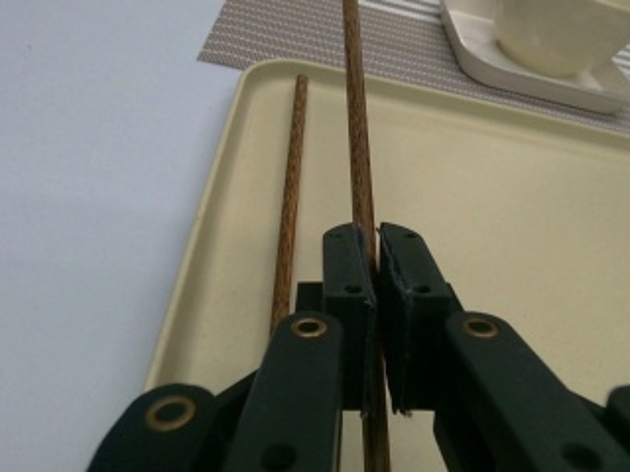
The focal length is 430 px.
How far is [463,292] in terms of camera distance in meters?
0.17

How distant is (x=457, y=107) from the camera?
0.26 metres

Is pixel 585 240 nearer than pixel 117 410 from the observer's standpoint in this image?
No

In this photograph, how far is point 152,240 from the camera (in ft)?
0.53

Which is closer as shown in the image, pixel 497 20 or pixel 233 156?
pixel 233 156

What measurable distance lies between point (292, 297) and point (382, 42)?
245mm

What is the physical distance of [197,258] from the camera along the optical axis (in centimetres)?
15.0

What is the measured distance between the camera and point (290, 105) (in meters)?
0.23

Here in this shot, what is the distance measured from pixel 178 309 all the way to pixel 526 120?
0.24 meters

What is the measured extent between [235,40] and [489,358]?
0.884ft

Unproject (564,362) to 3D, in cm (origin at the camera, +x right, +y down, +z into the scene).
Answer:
(9.6, 4.9, 16.2)

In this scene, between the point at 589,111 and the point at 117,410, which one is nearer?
the point at 117,410

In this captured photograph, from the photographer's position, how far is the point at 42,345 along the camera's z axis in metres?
0.13

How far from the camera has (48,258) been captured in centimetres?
14.7

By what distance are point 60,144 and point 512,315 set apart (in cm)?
20.3

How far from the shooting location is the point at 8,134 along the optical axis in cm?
18.2

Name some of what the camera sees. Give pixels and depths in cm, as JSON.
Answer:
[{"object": "tray", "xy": [546, 227], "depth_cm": 21.3}]

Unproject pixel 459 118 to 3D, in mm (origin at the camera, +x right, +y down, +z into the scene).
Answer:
(90, -73, 262)
